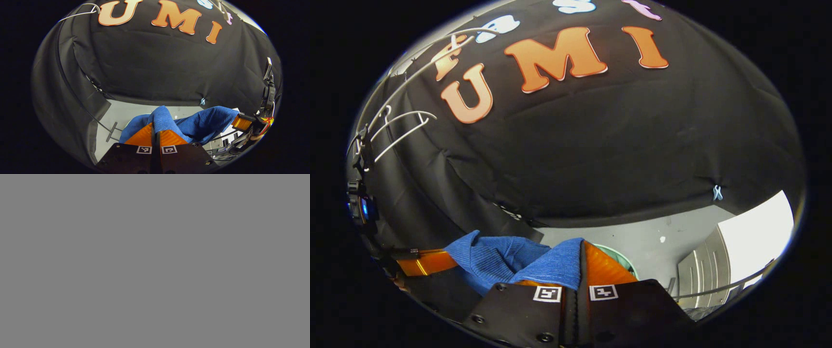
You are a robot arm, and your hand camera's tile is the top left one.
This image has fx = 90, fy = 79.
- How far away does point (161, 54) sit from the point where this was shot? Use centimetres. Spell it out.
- Sixty-three centimetres
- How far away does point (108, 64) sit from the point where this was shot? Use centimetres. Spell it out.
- Sixty-five centimetres
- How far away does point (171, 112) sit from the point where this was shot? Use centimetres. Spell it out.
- One hundred eleven centimetres
